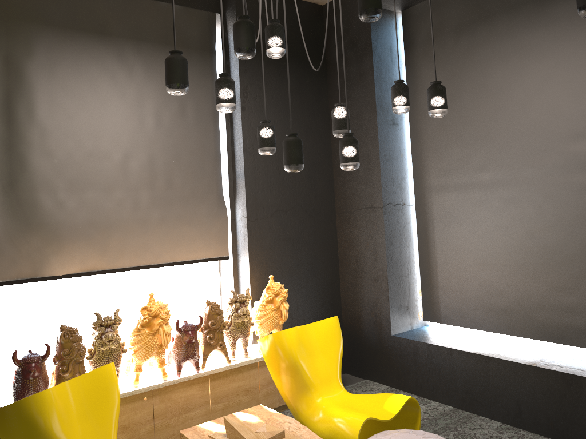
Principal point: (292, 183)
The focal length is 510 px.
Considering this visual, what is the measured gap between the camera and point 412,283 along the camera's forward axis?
5.00 m

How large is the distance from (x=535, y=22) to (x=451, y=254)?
2.13 m

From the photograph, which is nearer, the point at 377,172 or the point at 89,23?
the point at 89,23

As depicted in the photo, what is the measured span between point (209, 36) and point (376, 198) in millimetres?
2255

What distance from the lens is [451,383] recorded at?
13.9 feet

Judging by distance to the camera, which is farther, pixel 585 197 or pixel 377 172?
pixel 377 172

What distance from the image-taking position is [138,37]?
14.6 ft

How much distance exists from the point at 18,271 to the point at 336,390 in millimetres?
2508

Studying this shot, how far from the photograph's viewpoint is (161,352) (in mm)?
3689

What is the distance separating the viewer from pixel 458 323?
15.4 ft

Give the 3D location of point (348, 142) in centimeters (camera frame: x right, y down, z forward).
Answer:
(34, -25, 312)

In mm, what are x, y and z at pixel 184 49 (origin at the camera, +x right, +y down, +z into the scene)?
(-1011, -1245, 4719)

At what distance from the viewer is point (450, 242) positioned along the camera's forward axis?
474 cm

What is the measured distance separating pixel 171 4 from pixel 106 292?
8.72ft

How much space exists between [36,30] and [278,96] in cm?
219

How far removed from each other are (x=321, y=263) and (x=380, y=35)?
2.37m

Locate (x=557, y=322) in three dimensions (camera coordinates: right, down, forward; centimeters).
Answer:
(207, 110, 396)

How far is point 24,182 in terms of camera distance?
3810mm

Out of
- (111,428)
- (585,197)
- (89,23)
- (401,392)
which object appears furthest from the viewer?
(401,392)

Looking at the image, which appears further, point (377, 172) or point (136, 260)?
point (377, 172)

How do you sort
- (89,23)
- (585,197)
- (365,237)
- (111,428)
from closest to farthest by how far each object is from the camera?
(111,428) → (585,197) → (89,23) → (365,237)

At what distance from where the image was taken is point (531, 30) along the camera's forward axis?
13.4 feet

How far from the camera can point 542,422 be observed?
363 centimetres
